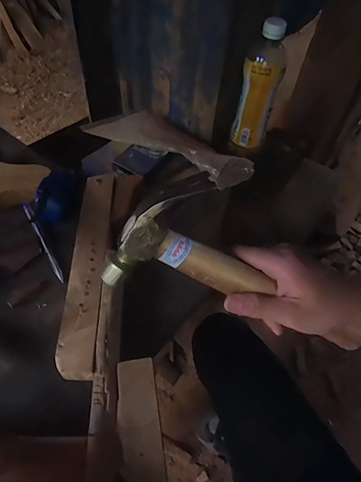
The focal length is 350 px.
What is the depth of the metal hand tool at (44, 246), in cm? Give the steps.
Edge pixels: (25, 203), (62, 283)
Actual size across the view ~ 11.7 cm
Apparent size = sqrt((62 - 25)**2 + (283 - 203)**2) = 88 px
Depth = focal length * actual size / apparent size = 350 * 11.7 / 88 = 46.5 cm
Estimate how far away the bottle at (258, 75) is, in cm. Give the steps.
Edge pixels: (280, 17), (239, 146)
Actual size across the view ~ 20.8 cm
Apparent size = sqrt((280 - 239)**2 + (146 - 17)**2) = 135 px
Depth = focal length * actual size / apparent size = 350 * 20.8 / 135 = 53.9 cm
